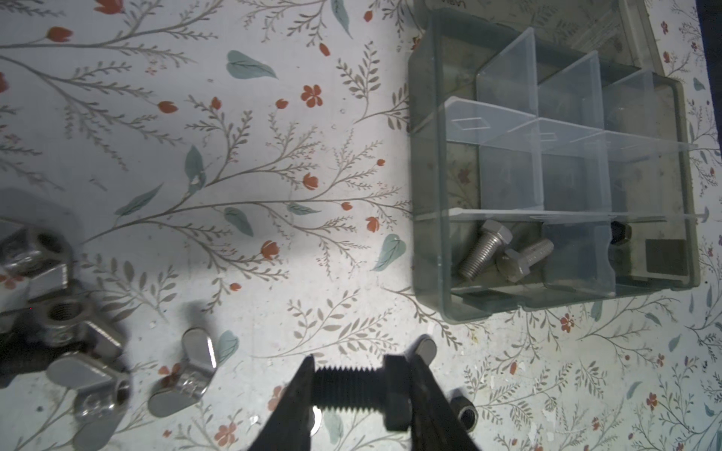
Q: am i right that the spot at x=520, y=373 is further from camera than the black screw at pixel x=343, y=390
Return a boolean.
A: True
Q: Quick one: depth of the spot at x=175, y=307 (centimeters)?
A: That's 15.5cm.
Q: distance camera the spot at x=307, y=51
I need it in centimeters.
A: The spot at x=307, y=51 sits about 18.9cm away.
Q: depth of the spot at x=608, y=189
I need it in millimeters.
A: 199mm from the camera.
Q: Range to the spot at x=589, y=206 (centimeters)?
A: 21.1cm, roughly.
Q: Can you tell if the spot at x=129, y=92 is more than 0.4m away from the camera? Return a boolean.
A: False
